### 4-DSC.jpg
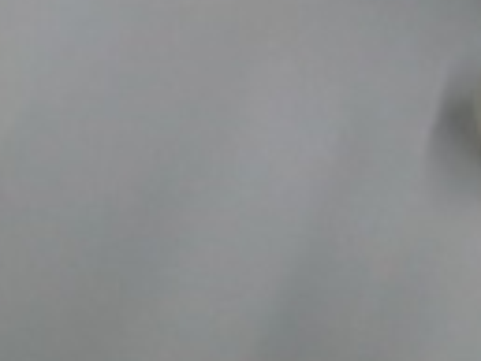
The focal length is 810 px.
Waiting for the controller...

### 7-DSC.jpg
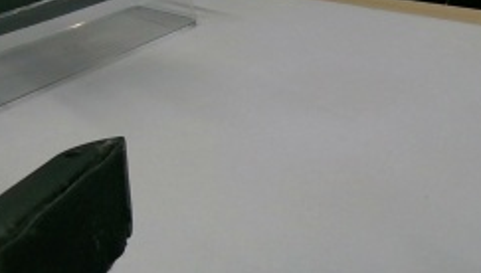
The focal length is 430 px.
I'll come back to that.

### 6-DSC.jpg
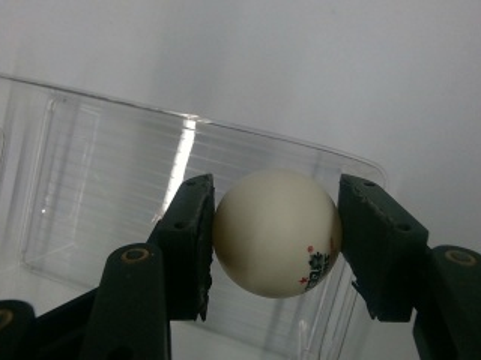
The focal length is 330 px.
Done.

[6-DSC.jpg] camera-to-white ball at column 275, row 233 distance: 7.6 cm
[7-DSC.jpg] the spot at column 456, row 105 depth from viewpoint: 28.9 cm
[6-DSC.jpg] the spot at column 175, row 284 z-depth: 7.3 cm
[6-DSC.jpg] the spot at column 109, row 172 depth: 27.1 cm
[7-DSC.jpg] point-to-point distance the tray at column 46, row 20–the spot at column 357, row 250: 33.9 cm
